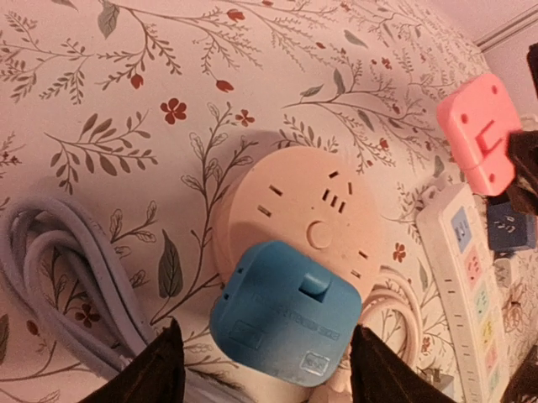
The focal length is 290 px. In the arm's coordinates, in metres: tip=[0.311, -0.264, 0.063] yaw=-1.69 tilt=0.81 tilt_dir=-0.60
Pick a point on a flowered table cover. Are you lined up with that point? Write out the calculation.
Flowered table cover: pixel (139, 104)
Going straight down, the gripper lands at: (251, 334)
Error right in the picture ≈ -0.055 m
Error up in the picture ≈ 0.118 m
Picture right, in the arm's axes = (cos(yaw), sin(yaw)) = (cos(-1.69), sin(-1.69)) = (-0.119, -0.993)
Picture up, in the arm's axes = (-sin(yaw), cos(yaw)) = (0.993, -0.119)
Move = error right · picture right + error up · picture up = -0.055 · (-0.119, -0.993) + 0.118 · (0.993, -0.119) = (0.124, 0.041) m
Target = tip + move = (0.311, -0.264) + (0.124, 0.041) = (0.435, -0.223) m
Length of the move = √(0.124² + 0.041²) = 0.131 m
Lined up (within 0.02 m)? 0.131 ≥ 0.02, so no
